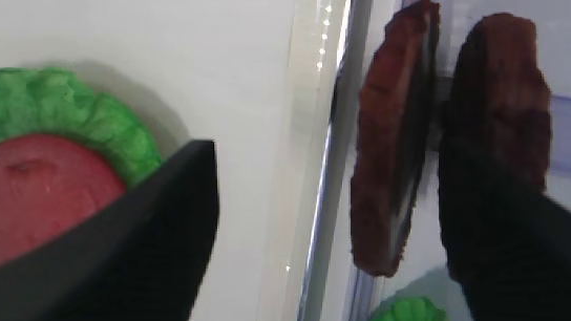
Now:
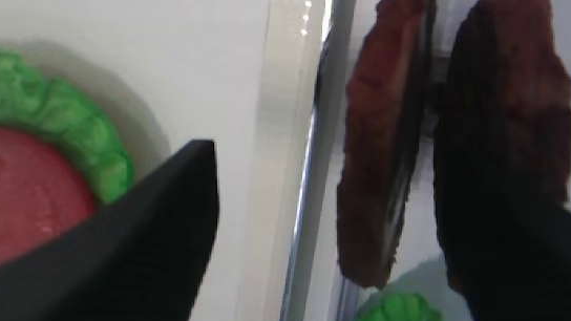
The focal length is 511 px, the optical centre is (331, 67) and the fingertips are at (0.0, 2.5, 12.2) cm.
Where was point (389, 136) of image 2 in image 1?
[395, 134]
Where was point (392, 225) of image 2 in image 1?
[398, 219]
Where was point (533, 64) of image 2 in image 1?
[516, 75]
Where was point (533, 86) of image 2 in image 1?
[516, 93]
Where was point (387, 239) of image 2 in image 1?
[394, 231]
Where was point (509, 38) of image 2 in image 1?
[497, 54]
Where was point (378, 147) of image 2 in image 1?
[385, 143]
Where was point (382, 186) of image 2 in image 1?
[388, 178]
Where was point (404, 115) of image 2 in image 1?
[408, 119]
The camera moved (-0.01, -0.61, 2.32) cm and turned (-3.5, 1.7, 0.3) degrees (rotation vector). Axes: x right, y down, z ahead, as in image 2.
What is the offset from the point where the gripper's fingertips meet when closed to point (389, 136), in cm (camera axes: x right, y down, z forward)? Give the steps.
Match in image 1: (395, 134)
Lens distortion: small
Without the rotation = (395, 134) rotated by (3.5, -1.7, -0.3) degrees = (380, 102)
Shift in y = 102 - 136 = -34 px
Pixels from centre = 102 - 67 = 35 px
Depth = (focal length · move down - pixels from centre · move ahead) / shift = (511 · (-0.61) - 35 · 2.32) / (-34) = (-311.71 - 81.2) / (-34) = -392.91 / (-34) = 11.6 cm
Right of the camera = (x - centre x) · depth / focal length = (389 - 331) · 11.6 / 511 = 1.3 cm
Down from the camera = (y - centre y) · depth / focal length = (136 - 67) · 11.6 / 511 = 1.6 cm
Offset = (right, down, depth) - fingertips = (1.3, 1.6, 11.6) - (0.0, 2.5, 12.2) = (1.3, -0.9, -0.6) cm
Between the fingers? maybe
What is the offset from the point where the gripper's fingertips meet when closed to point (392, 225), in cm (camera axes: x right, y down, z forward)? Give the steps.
Match in image 1: (398, 219)
Lens distortion: small
Without the rotation = (398, 219) rotated by (3.5, -1.7, -0.3) degrees = (382, 185)
Shift in y = 185 - 225 = -40 px
Pixels from centre = 185 - 67 = 118 px
Depth = (focal length · move down - pixels from centre · move ahead) / shift = (511 · (-0.61) - 118 · 2.32) / (-40) = (-311.71 - 273.76) / (-40) = -585.47 / (-40) = 14.6 cm
Right of the camera = (x - centre x) · depth / focal length = (392 - 331) · 14.6 / 511 = 1.7 cm
Down from the camera = (y - centre y) · depth / focal length = (225 - 67) · 14.6 / 511 = 4.5 cm
Offset = (right, down, depth) - fingertips = (1.7, 4.5, 14.6) - (0.0, 2.5, 12.2) = (1.7, 2.0, 2.4) cm
Between the fingers? no
